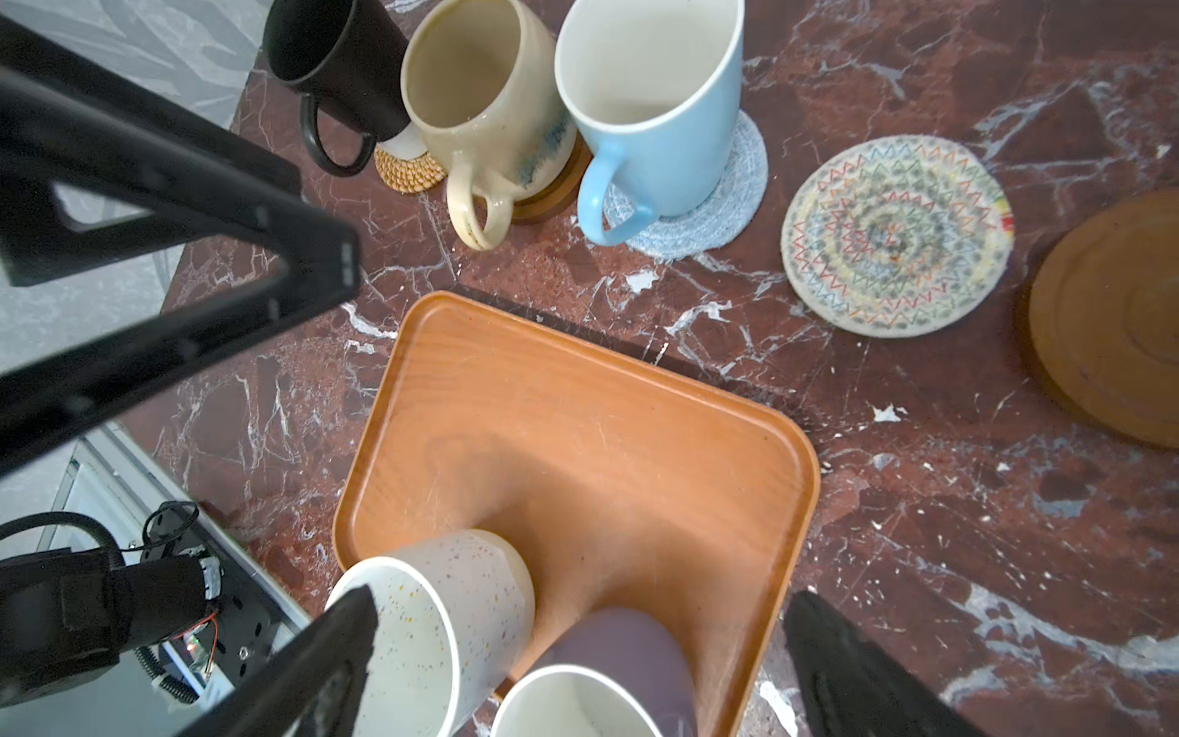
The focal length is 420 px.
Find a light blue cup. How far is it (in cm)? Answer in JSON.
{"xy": [648, 57], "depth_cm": 23.4}
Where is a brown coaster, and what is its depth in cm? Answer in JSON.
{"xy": [550, 201], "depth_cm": 30.5}
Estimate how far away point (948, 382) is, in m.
0.215
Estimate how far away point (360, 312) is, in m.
0.375
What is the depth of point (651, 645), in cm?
20.9
